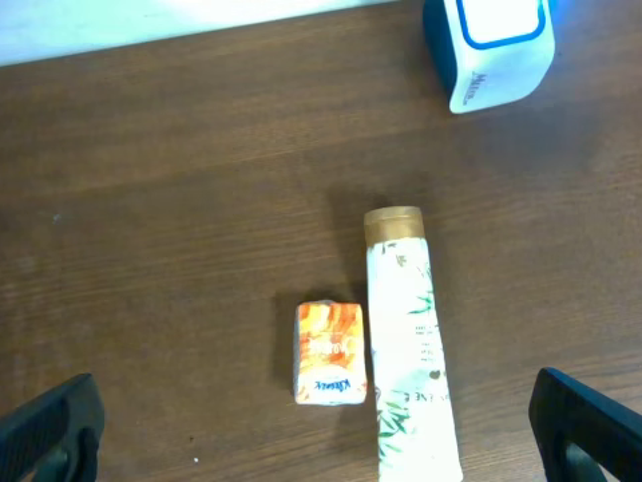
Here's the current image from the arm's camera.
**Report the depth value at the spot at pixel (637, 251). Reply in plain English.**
It's 38.9 centimeters away.

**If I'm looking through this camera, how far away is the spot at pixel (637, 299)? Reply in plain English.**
Close to 37.8 centimeters.

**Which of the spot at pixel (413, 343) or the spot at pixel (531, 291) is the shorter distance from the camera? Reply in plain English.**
The spot at pixel (413, 343), it seems.

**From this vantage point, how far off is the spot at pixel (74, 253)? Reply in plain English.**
Approximately 38.0 centimeters.

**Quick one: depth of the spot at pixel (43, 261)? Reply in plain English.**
It's about 37.7 centimeters away.

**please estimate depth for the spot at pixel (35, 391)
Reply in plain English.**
Looks like 35.0 centimeters.

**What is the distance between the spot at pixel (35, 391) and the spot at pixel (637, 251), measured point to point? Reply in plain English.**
The distance is about 53.2 centimeters.

